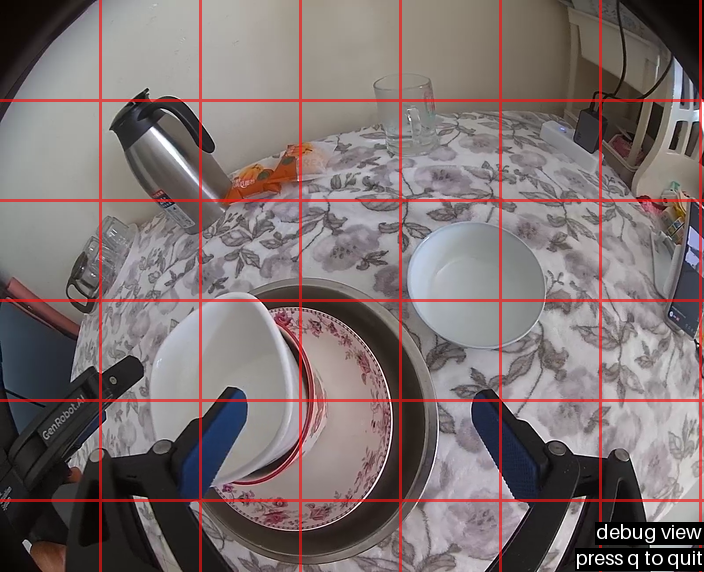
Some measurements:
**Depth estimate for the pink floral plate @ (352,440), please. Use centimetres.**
About 18.7 centimeters

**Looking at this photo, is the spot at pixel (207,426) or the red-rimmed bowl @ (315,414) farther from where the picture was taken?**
The red-rimmed bowl @ (315,414)

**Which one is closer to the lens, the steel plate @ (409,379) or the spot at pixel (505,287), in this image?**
The steel plate @ (409,379)

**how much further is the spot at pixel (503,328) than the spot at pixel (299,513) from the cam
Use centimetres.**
About 4.4 centimeters

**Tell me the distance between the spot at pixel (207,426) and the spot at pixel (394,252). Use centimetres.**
About 25.1 centimeters

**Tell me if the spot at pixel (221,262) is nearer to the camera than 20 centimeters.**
No

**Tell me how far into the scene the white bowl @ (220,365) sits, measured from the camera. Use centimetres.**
About 16.7 centimeters

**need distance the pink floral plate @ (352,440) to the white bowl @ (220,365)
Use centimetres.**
About 11.0 centimeters

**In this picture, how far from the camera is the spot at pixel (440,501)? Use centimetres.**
About 17.6 centimeters

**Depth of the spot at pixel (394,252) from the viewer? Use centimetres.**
About 28.7 centimeters

